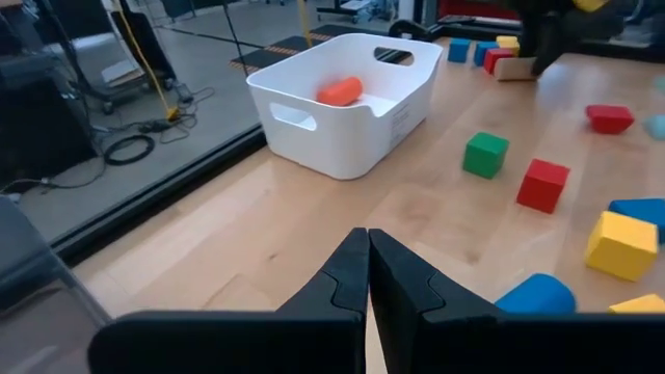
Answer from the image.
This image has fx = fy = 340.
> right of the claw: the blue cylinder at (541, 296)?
Yes
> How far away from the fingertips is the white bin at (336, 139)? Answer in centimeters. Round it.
About 20 centimeters.
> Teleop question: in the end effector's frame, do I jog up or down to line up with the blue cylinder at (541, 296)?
The gripper should go down.
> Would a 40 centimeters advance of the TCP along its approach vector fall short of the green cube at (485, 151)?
No
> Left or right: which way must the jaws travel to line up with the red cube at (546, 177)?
Right for the red cube at (546, 177).
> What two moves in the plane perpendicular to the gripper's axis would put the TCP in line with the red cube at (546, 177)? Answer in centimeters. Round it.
It's 16 centimeters right and 3 centimeters down.
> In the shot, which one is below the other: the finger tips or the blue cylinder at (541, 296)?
In the shot, the blue cylinder at (541, 296) is below the finger tips.
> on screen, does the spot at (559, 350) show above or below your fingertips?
The spot at (559, 350) appears below the fingertips in the picture.
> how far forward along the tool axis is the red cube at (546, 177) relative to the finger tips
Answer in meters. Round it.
0.16 meters.
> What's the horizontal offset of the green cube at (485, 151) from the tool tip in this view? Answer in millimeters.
Something like 128 millimeters right.
